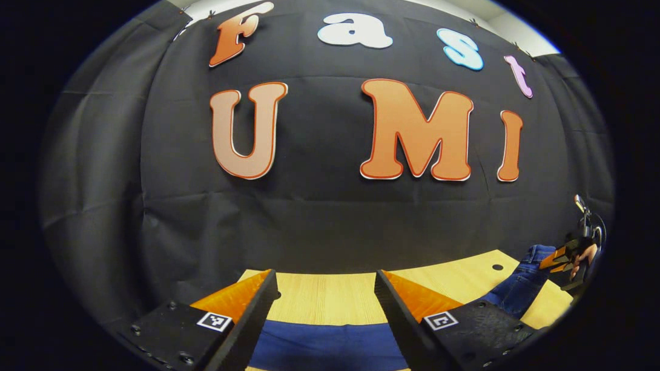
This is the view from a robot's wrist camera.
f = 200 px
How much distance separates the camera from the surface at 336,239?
Roughly 59.1 cm from the viewpoint.
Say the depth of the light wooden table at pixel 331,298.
Roughly 51.9 cm.
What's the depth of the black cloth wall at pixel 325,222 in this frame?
Somewhere near 57.1 cm.
